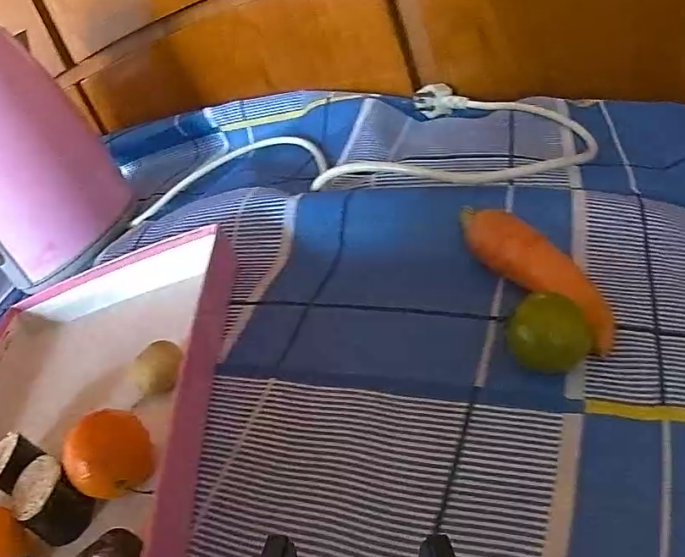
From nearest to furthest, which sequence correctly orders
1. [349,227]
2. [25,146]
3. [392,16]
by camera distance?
[349,227], [25,146], [392,16]

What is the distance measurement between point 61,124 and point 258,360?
298 mm

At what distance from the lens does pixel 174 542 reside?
16.5cm

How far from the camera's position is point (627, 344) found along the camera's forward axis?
0.661ft

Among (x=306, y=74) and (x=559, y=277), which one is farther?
(x=306, y=74)

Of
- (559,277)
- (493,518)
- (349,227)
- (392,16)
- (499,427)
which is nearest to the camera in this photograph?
(493,518)

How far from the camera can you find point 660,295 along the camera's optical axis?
218 mm

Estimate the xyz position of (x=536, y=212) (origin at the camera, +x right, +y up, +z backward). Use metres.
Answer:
(0.106, 0.041, -0.277)

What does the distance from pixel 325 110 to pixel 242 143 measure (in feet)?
0.32

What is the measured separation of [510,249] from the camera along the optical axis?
0.786ft

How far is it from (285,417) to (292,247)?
5.17 inches

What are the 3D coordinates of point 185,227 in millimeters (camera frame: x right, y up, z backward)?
(-113, 41, -367)

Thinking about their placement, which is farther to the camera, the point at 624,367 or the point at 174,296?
the point at 174,296

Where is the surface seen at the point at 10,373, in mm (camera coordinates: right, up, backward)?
(-235, -53, -311)

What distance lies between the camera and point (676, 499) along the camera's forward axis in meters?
0.14

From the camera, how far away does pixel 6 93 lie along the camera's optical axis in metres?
0.34

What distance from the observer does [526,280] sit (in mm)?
233

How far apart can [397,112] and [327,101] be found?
0.220 ft

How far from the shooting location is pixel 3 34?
344 mm

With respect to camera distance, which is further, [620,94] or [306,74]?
[306,74]

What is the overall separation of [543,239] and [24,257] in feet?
1.31

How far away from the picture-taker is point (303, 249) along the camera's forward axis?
32.0 cm

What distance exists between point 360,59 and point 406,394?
353mm
